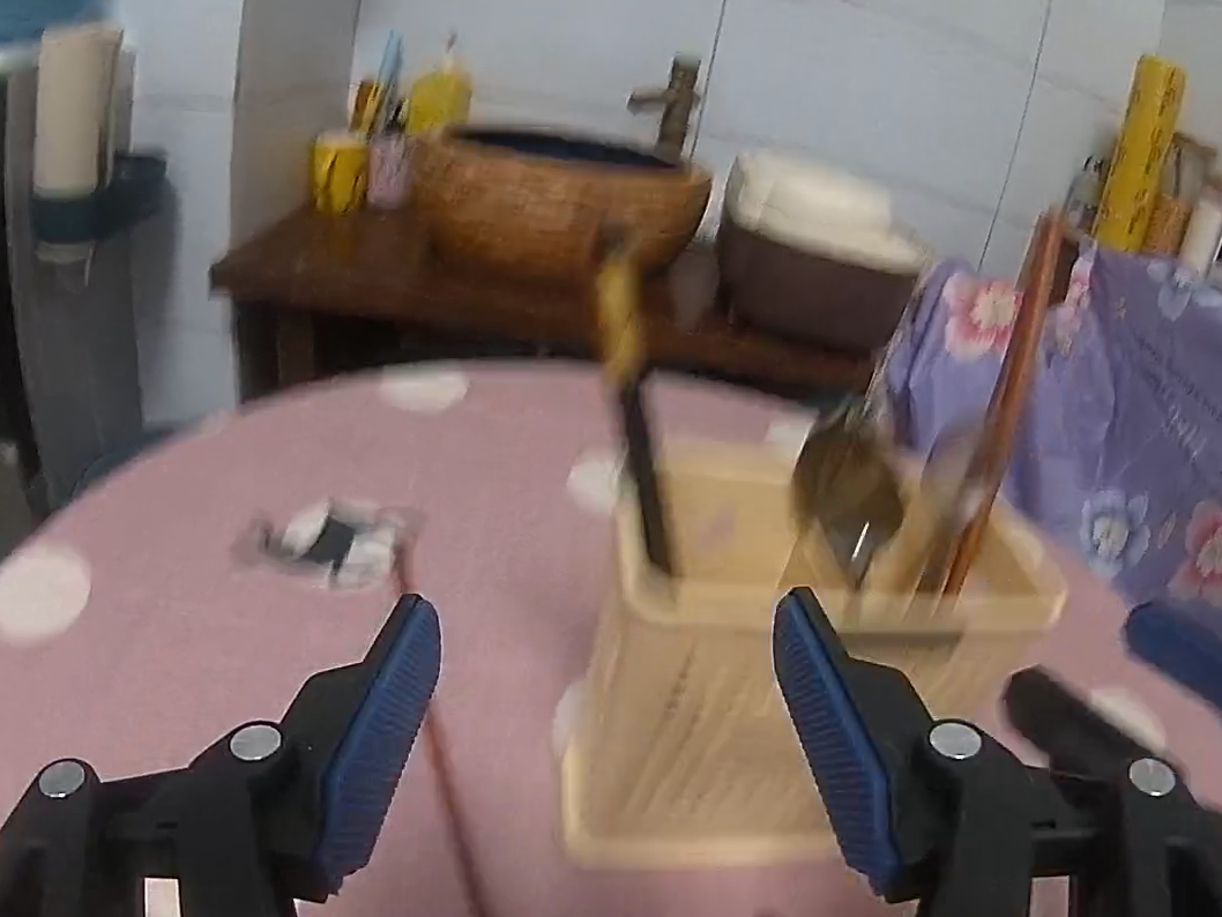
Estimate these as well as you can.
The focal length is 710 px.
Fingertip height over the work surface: 17.7 centimeters.
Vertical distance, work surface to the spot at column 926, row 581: 12.4 centimeters.
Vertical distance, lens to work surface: 27.0 centimeters.
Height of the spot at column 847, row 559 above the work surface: 13.6 centimeters.
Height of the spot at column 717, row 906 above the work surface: 0.0 centimeters.
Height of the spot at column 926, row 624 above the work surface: 15.0 centimeters.
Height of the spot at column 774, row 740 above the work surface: 9.4 centimeters.
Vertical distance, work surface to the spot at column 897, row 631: 14.7 centimeters.
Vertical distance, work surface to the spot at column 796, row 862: 0.0 centimeters.
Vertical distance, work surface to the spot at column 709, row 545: 12.2 centimeters.
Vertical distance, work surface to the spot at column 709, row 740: 9.3 centimeters.
